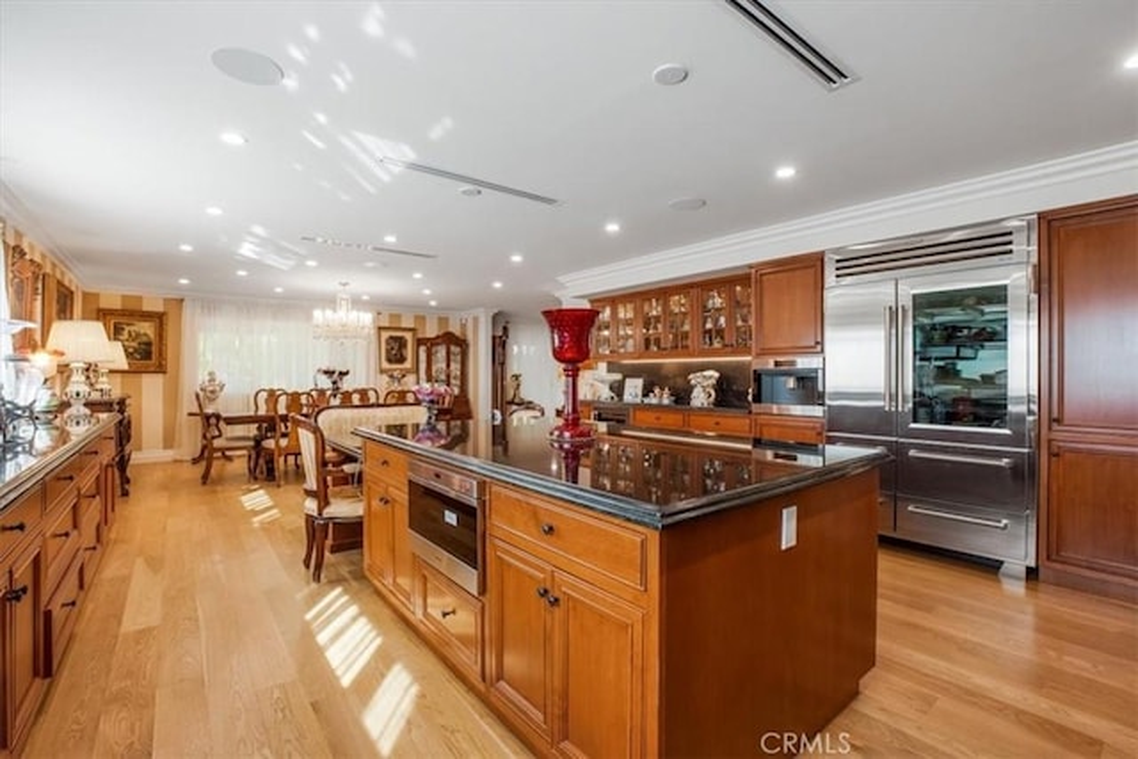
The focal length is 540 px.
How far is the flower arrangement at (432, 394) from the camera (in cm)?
305.9
